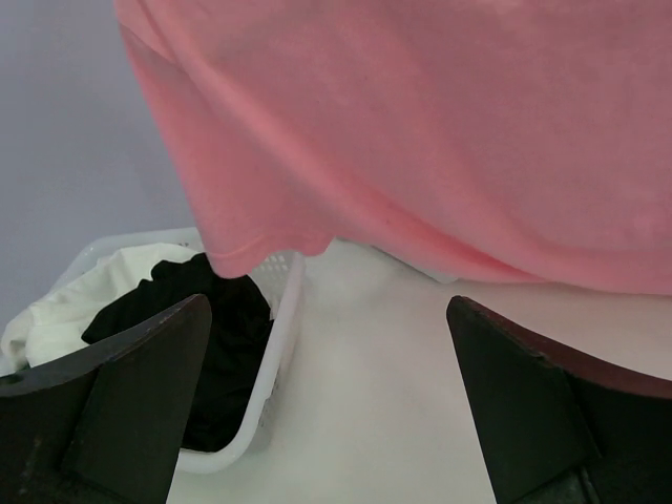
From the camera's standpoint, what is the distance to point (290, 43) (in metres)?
0.228

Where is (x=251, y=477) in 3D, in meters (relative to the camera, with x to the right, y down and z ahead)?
(-0.084, 0.217, 0.397)

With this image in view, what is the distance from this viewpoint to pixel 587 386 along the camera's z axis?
2.81 inches

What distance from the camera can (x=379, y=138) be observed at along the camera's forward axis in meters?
0.258

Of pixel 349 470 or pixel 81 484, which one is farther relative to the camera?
pixel 349 470

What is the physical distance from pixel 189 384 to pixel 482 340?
0.090m

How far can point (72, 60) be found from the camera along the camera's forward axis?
18.44 inches

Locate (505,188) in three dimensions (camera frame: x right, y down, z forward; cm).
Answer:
(11.0, -4.4, 26.8)

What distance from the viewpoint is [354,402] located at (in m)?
0.415

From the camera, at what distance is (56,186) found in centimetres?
51.8

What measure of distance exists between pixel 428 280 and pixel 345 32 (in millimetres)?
321

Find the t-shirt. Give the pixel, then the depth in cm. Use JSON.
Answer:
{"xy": [420, 126], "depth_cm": 24.9}

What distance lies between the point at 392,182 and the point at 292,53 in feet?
0.336

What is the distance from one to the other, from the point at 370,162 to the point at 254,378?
21.5cm

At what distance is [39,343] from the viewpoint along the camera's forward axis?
39.3 centimetres

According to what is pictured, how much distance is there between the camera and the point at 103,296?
1.530 feet

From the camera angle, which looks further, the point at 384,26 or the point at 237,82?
the point at 237,82

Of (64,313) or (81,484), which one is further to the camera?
(64,313)
